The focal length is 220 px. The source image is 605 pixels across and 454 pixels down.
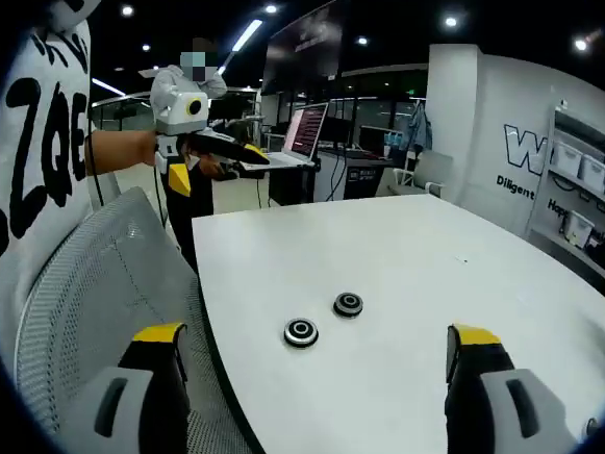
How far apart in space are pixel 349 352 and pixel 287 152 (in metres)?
0.89

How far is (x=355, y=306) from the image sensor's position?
0.30 metres

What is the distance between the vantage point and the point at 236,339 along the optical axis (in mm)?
251

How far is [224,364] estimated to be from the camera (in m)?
0.21

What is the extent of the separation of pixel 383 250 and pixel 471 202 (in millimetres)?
988

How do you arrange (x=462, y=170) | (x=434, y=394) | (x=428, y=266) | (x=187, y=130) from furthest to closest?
(x=462, y=170), (x=428, y=266), (x=187, y=130), (x=434, y=394)

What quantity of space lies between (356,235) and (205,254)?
36.2 cm

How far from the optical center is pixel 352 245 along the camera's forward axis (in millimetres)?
506

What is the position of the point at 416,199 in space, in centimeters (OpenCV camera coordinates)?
(54.7, -13.3, 96.3)

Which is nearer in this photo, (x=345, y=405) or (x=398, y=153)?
(x=345, y=405)

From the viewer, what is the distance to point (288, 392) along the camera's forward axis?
0.631 ft

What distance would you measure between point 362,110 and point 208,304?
14.651ft

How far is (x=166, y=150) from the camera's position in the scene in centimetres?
24.5

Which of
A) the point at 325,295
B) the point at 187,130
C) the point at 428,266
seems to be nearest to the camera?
the point at 187,130

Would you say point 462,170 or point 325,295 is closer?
point 325,295

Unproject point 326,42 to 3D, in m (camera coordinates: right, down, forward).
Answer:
(0.069, -0.587, 0.516)

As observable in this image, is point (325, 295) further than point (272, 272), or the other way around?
point (272, 272)

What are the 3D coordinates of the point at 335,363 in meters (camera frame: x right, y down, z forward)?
(0.039, 0.167, 0.230)

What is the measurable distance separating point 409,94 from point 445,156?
67.64 inches

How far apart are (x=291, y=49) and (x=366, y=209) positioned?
716 millimetres

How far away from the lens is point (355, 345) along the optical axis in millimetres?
257

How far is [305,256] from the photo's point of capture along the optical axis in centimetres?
44.8

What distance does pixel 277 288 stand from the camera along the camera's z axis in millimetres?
352
